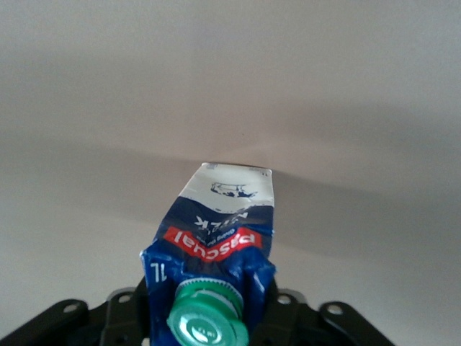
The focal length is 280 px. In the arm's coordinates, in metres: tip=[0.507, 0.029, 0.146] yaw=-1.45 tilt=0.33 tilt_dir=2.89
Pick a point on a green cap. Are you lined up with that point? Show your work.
Green cap: at (209, 320)
Spot straight below the gripper: (237, 174)
Error right in the picture ~ 0.007 m (measured in the arm's xy plane; from this camera angle, the point appears left of the landing spot)
Error up in the picture ~ 0.026 m (measured in the arm's xy plane; from this camera angle, the point appears below the landing spot)
Picture right, in the arm's axes = (cos(yaw), sin(yaw)) = (cos(-1.45), sin(-1.45)) = (0.121, -0.993)
Picture up, in the arm's axes = (-sin(yaw), cos(yaw)) = (0.993, 0.121)
Move = error right * picture right + error up * picture up = 0.007 * (0.121, -0.993) + 0.026 * (0.993, 0.121) = (0.027, -0.004) m
Target = tip + move = (0.507, 0.029) + (0.027, -0.004) = (0.534, 0.025) m
Distance to move = sqrt(0.027**2 + (-0.004)**2) = 0.027 m
Lined up (within 0.02 m)? 0.027 >= 0.02, so no
